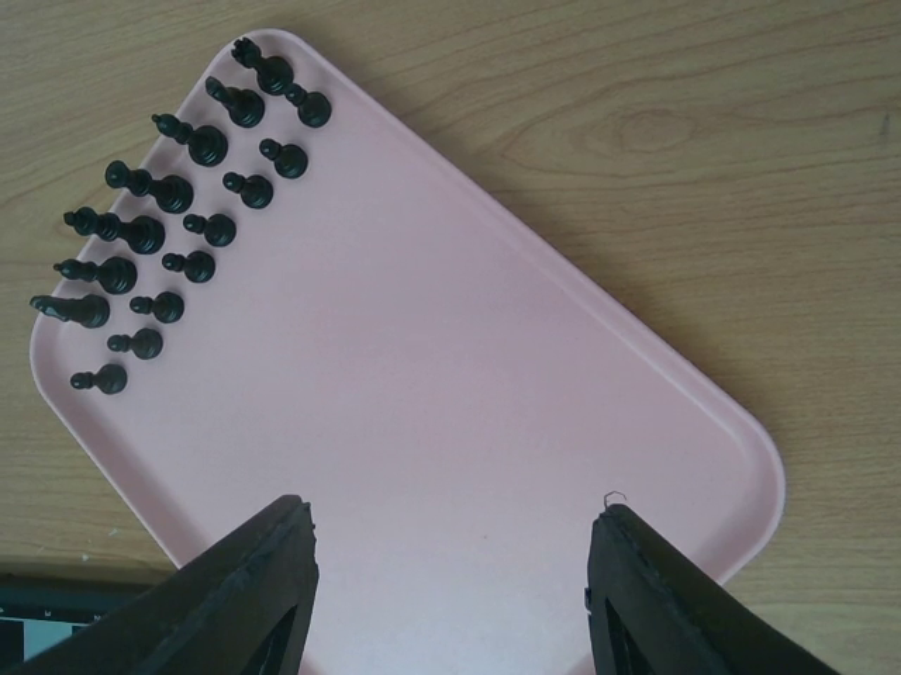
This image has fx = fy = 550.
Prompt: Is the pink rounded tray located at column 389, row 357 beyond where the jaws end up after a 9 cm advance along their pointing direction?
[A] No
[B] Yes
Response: B

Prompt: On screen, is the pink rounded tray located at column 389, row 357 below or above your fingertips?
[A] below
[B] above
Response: B

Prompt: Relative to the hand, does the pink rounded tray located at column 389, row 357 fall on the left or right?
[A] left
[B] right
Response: A

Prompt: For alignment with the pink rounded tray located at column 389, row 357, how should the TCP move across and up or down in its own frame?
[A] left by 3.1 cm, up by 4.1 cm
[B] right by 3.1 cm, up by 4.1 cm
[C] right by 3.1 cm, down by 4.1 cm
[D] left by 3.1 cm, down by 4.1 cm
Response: D

